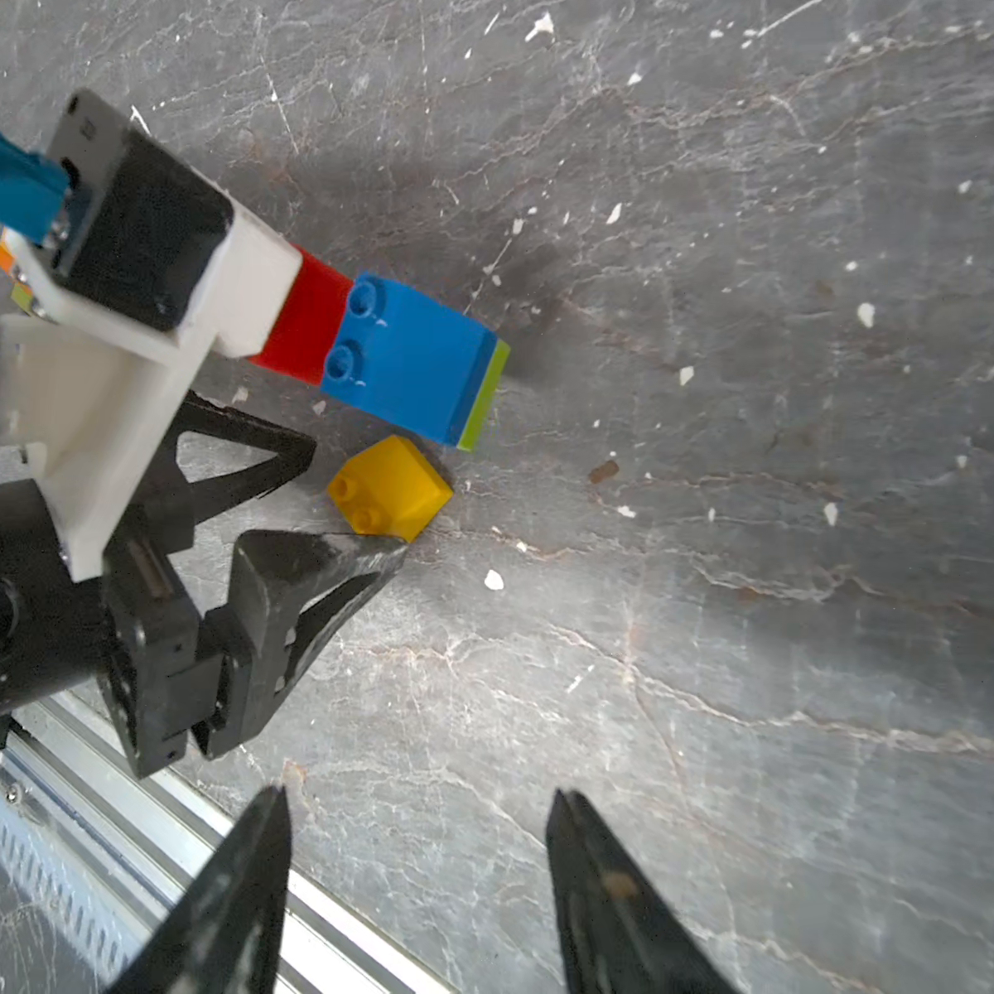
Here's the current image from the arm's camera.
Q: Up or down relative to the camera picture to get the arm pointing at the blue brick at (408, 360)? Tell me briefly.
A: Up, in the camera frame.
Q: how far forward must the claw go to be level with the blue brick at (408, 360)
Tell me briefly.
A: 9 cm from the fingertips.
